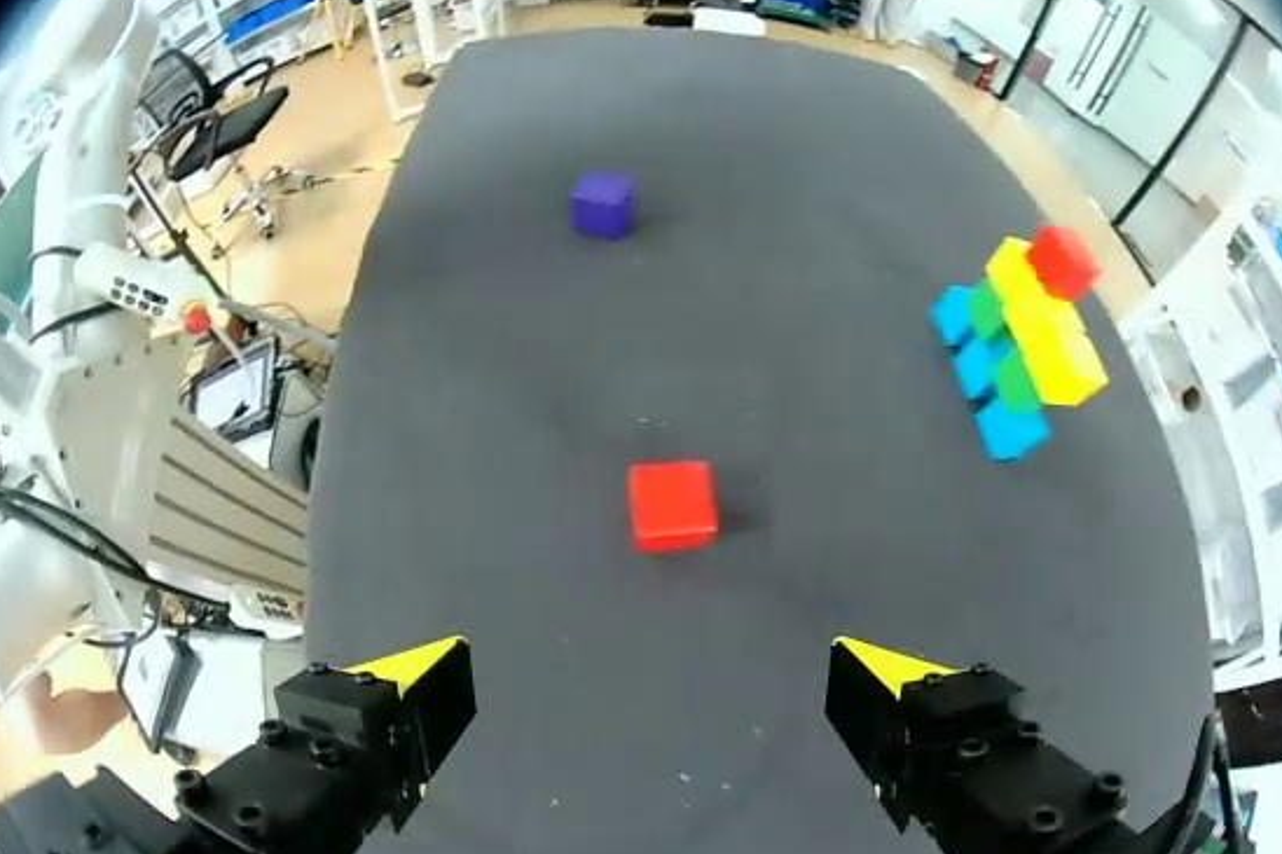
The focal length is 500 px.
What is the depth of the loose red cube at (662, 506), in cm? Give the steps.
True span ≈ 3.4 cm
Endpoints: (630, 510), (716, 502)
Apparent span = √((716 - 630)² + (510 - 502)²) = 86 px
Depth = focal length · true span / apparent span = 500 · 3.4 / 86 = 19.8 cm
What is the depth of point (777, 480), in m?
0.23
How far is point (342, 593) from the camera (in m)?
0.19
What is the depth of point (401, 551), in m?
0.20
